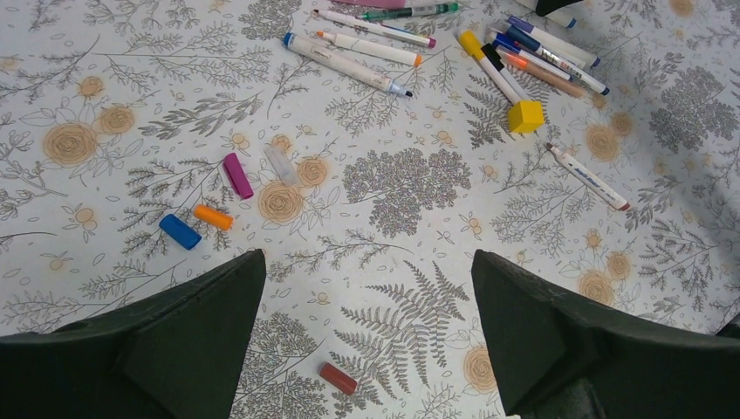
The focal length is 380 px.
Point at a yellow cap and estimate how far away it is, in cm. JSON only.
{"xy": [469, 41], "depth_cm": 41.6}
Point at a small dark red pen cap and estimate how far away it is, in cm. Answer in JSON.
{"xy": [330, 373], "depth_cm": 30.5}
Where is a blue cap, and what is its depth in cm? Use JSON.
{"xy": [186, 236], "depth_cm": 30.6}
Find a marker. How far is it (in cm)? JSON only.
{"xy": [594, 183], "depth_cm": 40.3}
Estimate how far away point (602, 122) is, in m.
0.438
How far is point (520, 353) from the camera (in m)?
0.102
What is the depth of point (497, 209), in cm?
38.2
